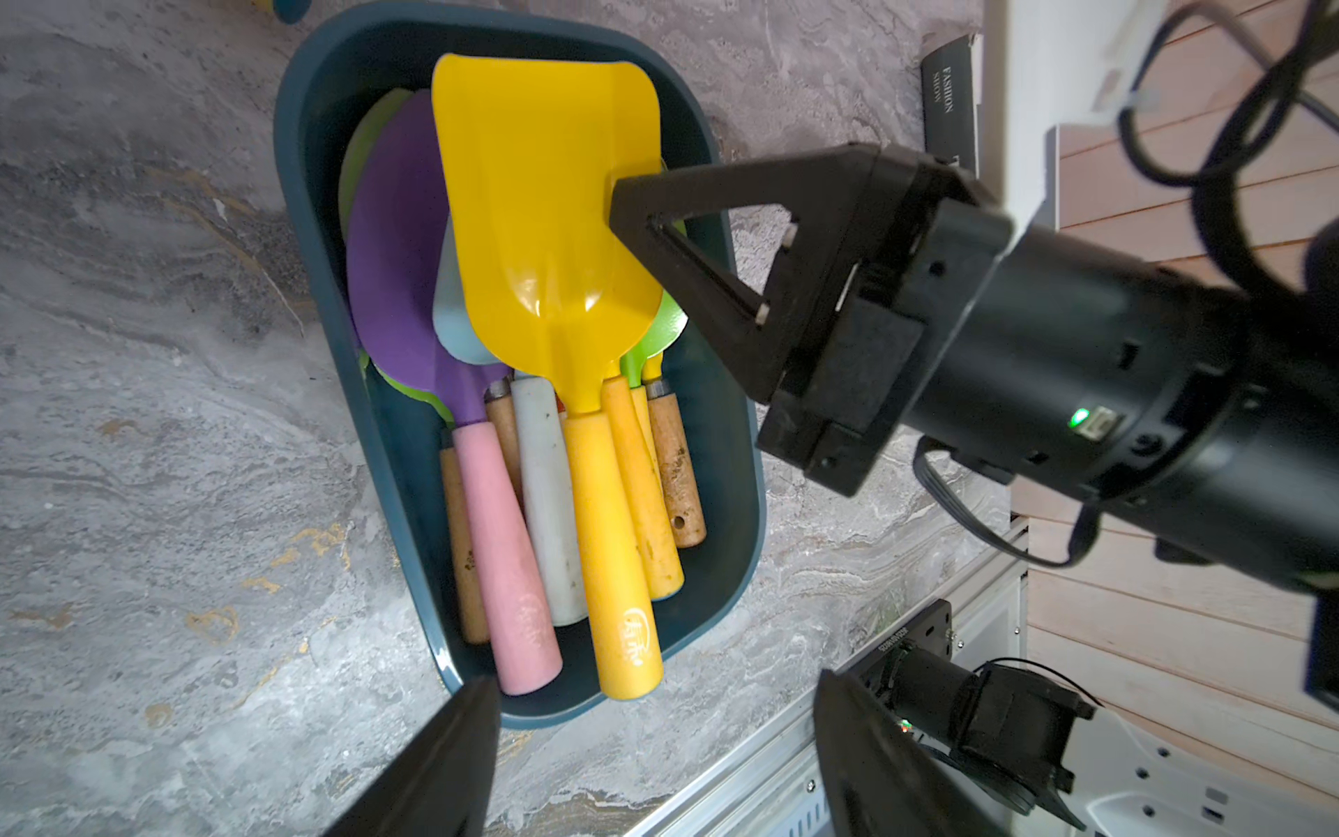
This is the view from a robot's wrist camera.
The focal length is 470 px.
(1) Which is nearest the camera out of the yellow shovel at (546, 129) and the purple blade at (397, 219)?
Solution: yellow shovel
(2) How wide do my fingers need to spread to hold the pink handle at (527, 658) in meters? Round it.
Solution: 0.02
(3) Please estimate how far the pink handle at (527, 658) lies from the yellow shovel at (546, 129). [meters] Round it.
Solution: 0.17
